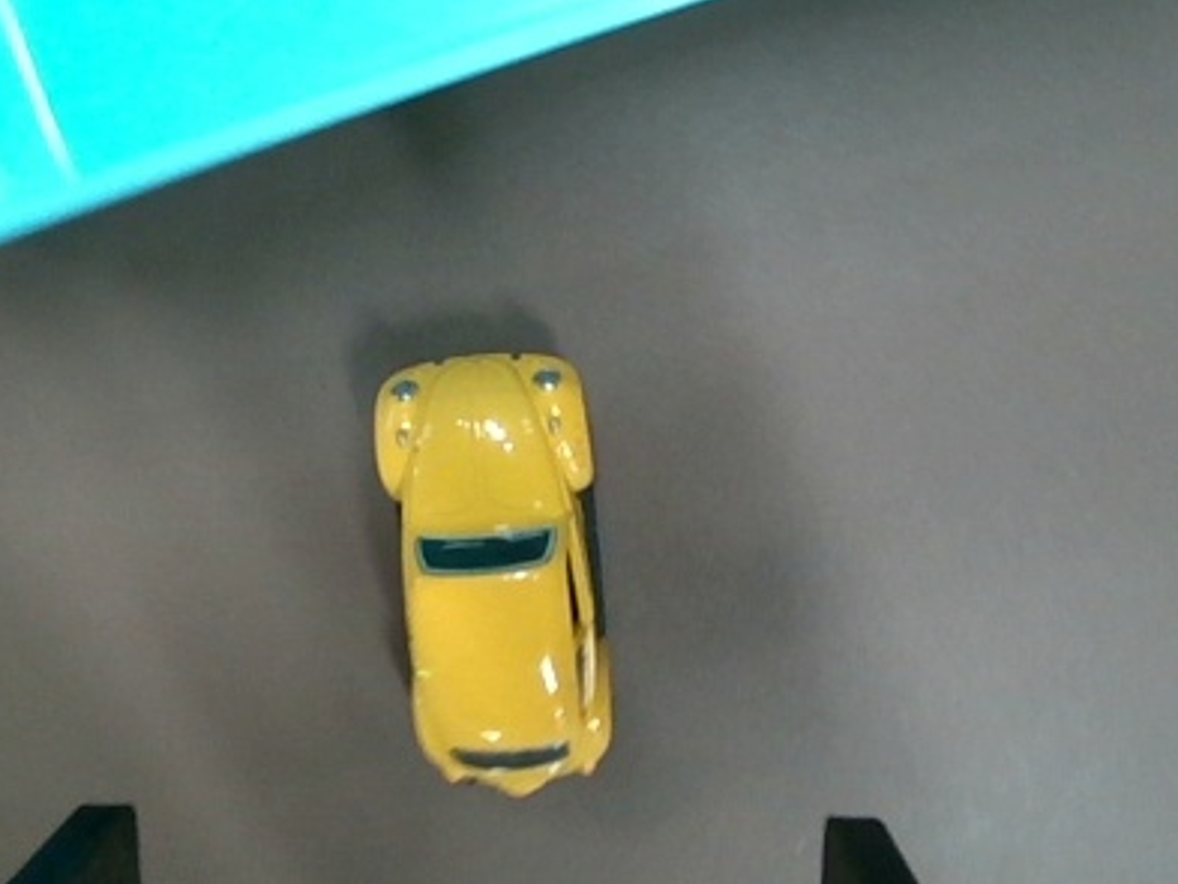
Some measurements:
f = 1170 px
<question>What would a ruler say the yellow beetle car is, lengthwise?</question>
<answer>3.9 inches</answer>
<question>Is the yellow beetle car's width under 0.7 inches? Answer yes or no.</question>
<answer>no</answer>
